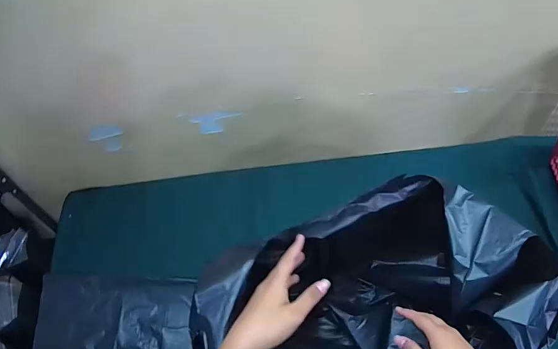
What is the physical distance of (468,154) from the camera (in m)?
0.84

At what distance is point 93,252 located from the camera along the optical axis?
2.769ft

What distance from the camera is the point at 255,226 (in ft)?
2.73

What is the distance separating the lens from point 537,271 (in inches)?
17.55

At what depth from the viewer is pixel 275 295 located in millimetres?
412

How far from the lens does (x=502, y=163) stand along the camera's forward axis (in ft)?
2.64

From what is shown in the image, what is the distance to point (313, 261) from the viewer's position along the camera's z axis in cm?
68.0

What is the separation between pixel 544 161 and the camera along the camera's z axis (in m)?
0.77

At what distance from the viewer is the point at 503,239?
0.47 m
